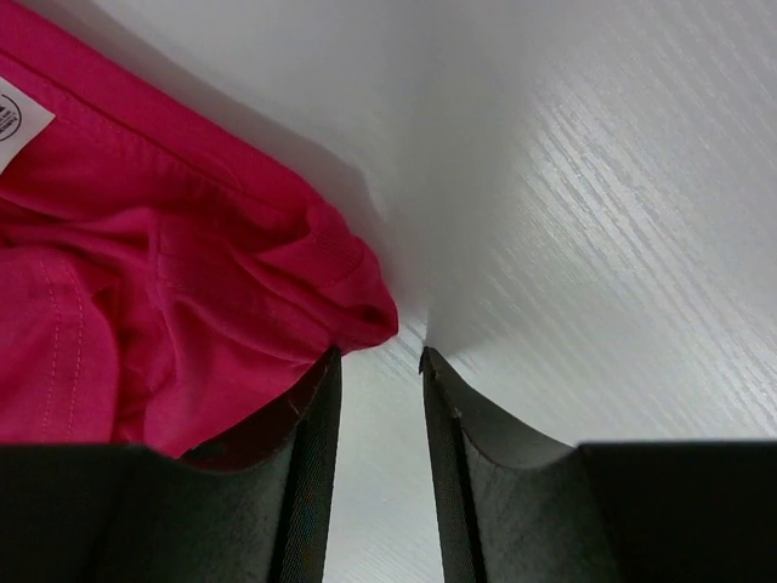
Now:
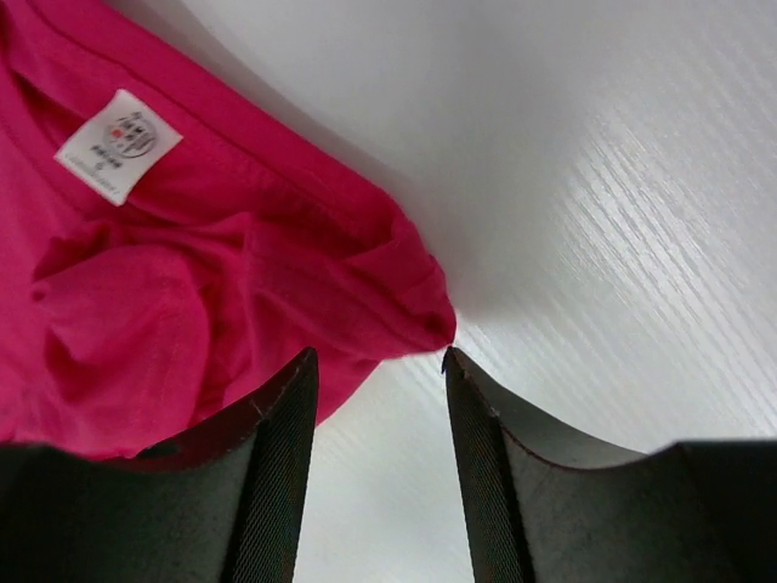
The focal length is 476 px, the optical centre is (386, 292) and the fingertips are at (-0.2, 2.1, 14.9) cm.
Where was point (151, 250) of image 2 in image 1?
[31, 253]
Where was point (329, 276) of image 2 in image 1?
[247, 273]
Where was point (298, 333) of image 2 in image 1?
[223, 338]
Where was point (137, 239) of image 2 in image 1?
[14, 241]
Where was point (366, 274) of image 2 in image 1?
[286, 268]
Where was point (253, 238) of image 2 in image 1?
[161, 237]
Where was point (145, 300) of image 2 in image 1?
[32, 311]
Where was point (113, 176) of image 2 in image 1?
out of view
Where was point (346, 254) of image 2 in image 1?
[262, 247]
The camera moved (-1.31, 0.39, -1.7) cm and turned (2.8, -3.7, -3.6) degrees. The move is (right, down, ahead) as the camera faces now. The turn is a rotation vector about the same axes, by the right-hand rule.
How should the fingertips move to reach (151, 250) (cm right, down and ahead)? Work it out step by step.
Same point in image 1: (31, 253)
Lens distortion: small
Without the rotation = (31, 253) rotated by (-2.8, 3.7, 3.6) degrees = (80, 257)
Parallax in x = 80 − 151 = -71 px
Pixels from centre = 80 − 386 = -306 px
Depth = (focal length × move right − pixels from centre × move ahead) / parallax = (476 × (-1.31) − (-306) × (-1.7)) / (-71) = (-623.56 − 520.2) / (-71) = -1143.76 / (-71) = 16.1 cm
Right of the camera = (x − centre x) × depth / focal length = (151 − 386) × 16.1 / 476 = -7.9 cm
Down from the camera = (y − centre y) × depth / focal length = (250 − 292) × 16.1 / 476 = -1.4 cm
From the fingertips = (right, down, depth) − fingertips = (-7.9, -1.4, 16.1) − (-0.2, 2.1, 14.9) = (-7.7, -3.5, 1.2) cm
Between the fingers? no
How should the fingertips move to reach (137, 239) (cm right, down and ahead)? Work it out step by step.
Same point in image 1: (14, 241)
Lens distortion: small
Without the rotation = (14, 241) rotated by (-2.8, 3.7, 3.6) degrees = (66, 245)
Parallax in x = 66 − 137 = -71 px
Pixels from centre = 66 − 386 = -320 px
Depth = (focal length × move right − pixels from centre × move ahead) / parallax = (476 × (-1.31) − (-320) × (-1.7)) / (-71) = (-623.56 − 544) / (-71) = -1167.56 / (-71) = 16.4 cm
Right of the camera = (x − centre x) × depth / focal length = (137 − 386) × 16.4 / 476 = -8.6 cm
Down from the camera = (y − centre y) × depth / focal length = (239 − 292) × 16.4 / 476 = -1.8 cm
From the fingertips = (right, down, depth) − fingertips = (-8.6, -1.8, 16.4) − (-0.2, 2.1, 14.9) = (-8.4, -3.9, 1.5) cm
Between the fingers? no
